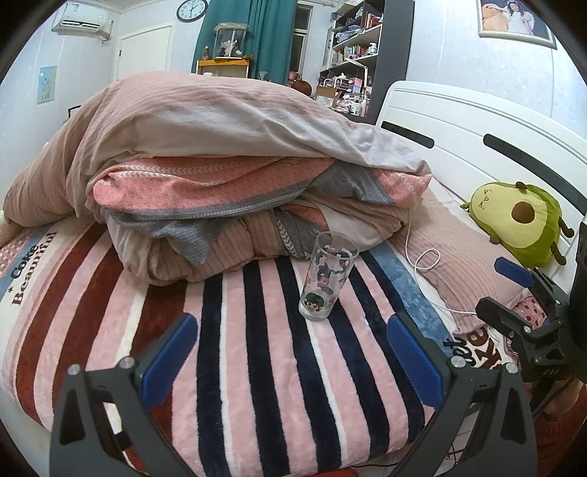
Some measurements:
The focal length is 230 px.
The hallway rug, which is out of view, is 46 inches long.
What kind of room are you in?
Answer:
I'm in a bedroom, in front of a bed with bedding piled up on it.
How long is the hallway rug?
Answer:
46 inches
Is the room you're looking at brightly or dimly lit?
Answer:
Brightly lit
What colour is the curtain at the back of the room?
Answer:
Teal green
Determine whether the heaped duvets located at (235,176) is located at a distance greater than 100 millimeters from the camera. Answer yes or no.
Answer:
yes
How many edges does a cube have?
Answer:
A cube has twelve edges.
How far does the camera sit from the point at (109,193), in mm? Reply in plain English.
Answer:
253 millimeters, roughly.
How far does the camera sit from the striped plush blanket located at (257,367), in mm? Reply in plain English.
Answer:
Approximately 271 millimeters.
